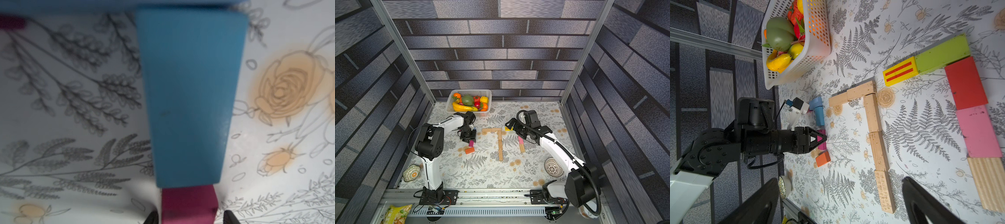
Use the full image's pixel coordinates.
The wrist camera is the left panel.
To aim the arm at the blue block at pixel (190, 96), jog it 0 millimetres right and 77 millimetres up.
